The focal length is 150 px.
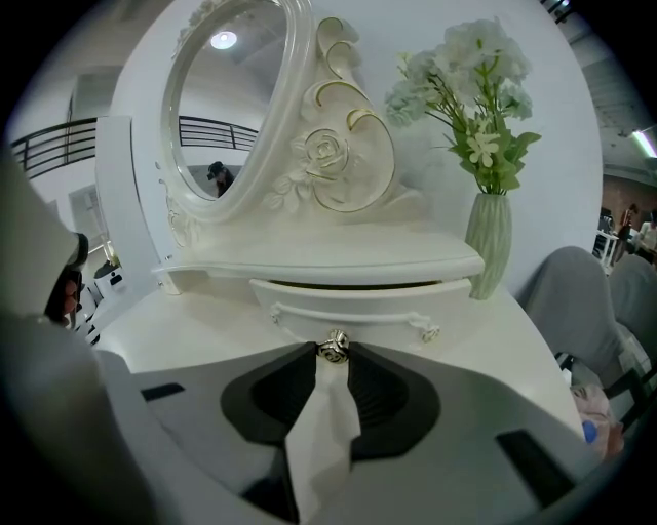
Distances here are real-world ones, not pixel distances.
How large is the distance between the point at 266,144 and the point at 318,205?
0.405ft

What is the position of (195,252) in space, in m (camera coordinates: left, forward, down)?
(0.406, 0.379, -0.036)

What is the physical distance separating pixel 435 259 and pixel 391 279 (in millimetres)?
31

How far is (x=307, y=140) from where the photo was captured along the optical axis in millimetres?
169

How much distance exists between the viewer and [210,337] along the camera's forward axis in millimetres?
180

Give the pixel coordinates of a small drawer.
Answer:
[395, 307]

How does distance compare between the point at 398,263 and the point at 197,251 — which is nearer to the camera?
the point at 398,263

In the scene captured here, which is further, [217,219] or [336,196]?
[217,219]

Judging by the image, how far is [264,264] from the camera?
0.416ft

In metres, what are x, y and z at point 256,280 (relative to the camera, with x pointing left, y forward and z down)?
(0.065, 0.126, 0.014)

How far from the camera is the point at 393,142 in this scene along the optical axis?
0.14 metres

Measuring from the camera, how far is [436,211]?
0.17m

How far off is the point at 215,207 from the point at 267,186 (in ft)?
0.48

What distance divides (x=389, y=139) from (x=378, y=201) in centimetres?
7.6

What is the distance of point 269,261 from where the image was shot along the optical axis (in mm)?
128

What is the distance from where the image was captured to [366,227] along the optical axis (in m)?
0.19

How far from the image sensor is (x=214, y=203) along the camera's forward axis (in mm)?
269

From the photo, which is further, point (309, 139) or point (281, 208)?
point (281, 208)
